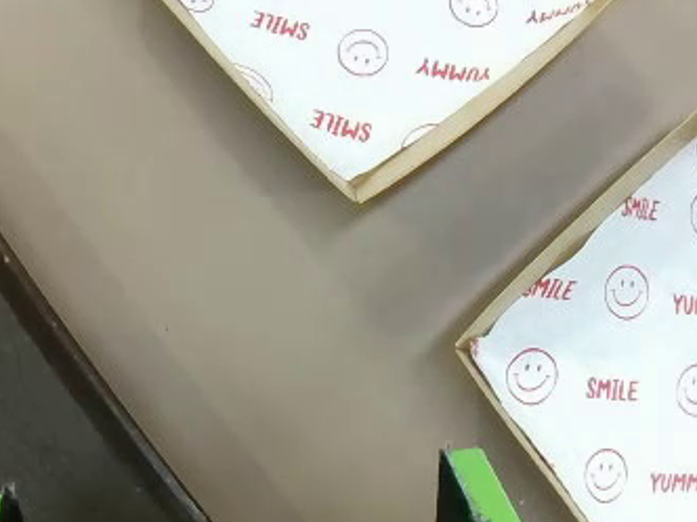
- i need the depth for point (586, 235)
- 24.1 centimeters.
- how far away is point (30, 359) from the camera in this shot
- 23.8 centimeters.
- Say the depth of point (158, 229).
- 24.9 centimeters.
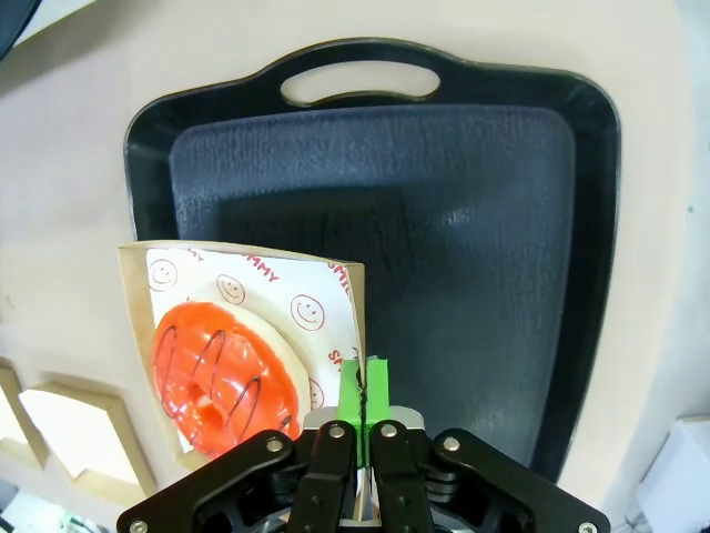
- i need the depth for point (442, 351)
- 25.5 centimeters.
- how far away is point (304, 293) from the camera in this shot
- 15.8 centimeters.
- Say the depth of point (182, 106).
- 20.4 centimeters.
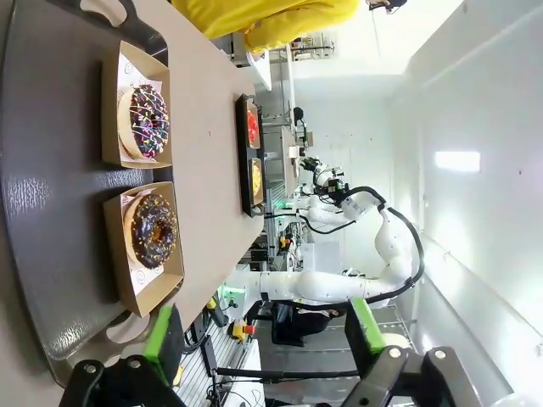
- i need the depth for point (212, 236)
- 66.2 centimeters.
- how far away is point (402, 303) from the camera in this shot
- 474.4 centimeters.
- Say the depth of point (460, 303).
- 277.9 centimeters.
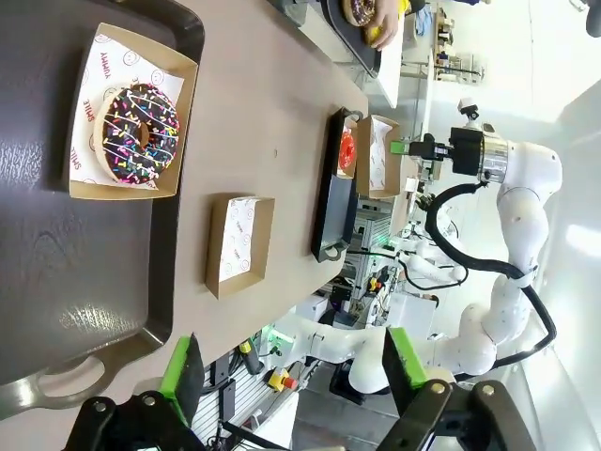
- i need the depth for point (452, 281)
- 247.0 centimeters.
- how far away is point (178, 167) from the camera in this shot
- 33.4 centimeters.
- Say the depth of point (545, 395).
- 228.9 centimeters.
